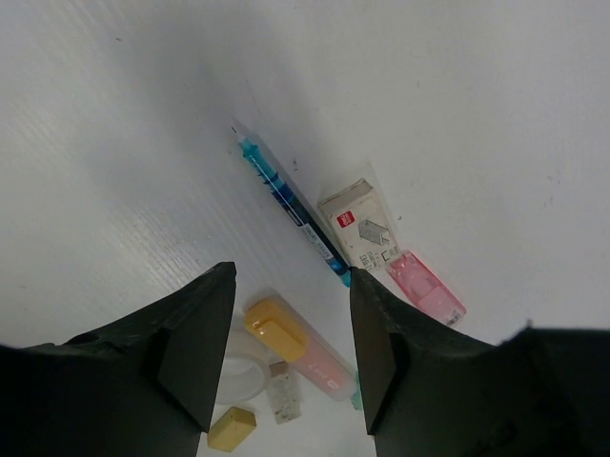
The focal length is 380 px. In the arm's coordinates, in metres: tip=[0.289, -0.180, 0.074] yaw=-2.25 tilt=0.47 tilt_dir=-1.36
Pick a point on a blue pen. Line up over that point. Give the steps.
Blue pen: pixel (284, 195)
Where the gripper would land: (258, 206)
Gap right in the picture ≈ 0.013 m
Gap up in the picture ≈ 0.008 m
Picture right, in the arm's axes = (cos(yaw), sin(yaw)) = (cos(-2.25), sin(-2.25)) = (-0.628, -0.778)
Picture up, in the arm's axes = (-sin(yaw), cos(yaw)) = (0.778, -0.628)
Move = gap right × picture right + gap up × picture up = 0.013 × (-0.628, -0.778) + 0.008 × (0.778, -0.628) = (-0.002, -0.015) m
New position = tip + move = (0.289, -0.180) + (-0.002, -0.015) = (0.287, -0.195) m
Distance to move = √((-0.002)² + (-0.015)²) = 0.015 m
Lined up before moving (within 0.02 m)? 0.015 < 0.02, so yes
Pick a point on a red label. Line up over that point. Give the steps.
Red label: pixel (346, 218)
Where the gripper would land: (258, 206)
Gap right in the picture ≈ 0.044 m
Gap up in the picture ≈ -0.005 m
Picture right, in the arm's axes = (cos(yaw), sin(yaw)) = (cos(-2.25), sin(-2.25)) = (-0.628, -0.778)
Picture up, in the arm's axes = (-sin(yaw), cos(yaw)) = (0.778, -0.628)
Move = gap right × picture right + gap up × picture up = 0.044 × (-0.628, -0.778) + (-0.005) × (0.778, -0.628) = (-0.032, -0.031) m
New position = tip + move = (0.289, -0.180) + (-0.032, -0.031) = (0.257, -0.211) m
Distance to move = √((-0.032)² + (-0.031)²) = 0.045 m
Lined up before moving (within 0.02 m)? 0.045 ≥ 0.02, so no
